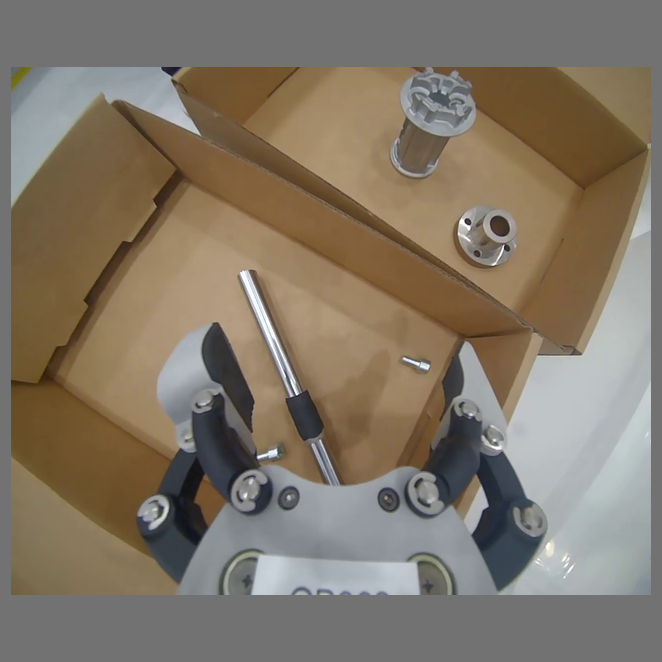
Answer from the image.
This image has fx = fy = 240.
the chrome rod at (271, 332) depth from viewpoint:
18.3 cm
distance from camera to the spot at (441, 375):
20.7 cm
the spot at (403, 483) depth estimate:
6.3 cm
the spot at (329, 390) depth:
19.5 cm
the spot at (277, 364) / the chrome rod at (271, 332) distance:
2.5 cm
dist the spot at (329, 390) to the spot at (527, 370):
13.4 cm
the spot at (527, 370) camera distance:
14.2 cm
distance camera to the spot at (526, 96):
19.1 cm
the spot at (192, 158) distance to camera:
17.0 cm
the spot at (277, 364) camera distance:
18.1 cm
